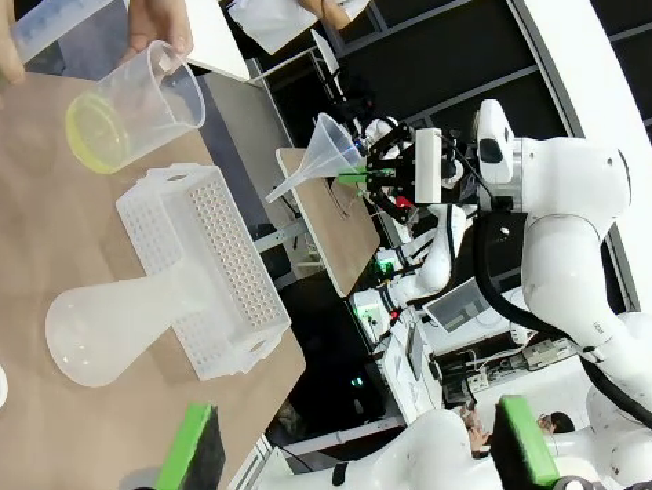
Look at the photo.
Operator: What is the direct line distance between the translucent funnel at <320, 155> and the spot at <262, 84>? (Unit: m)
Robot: My estimate is 4.31 meters.
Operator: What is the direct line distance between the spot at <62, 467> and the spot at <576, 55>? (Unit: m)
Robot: My estimate is 4.58 meters.
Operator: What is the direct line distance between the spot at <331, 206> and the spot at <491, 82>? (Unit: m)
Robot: My estimate is 2.80 meters.
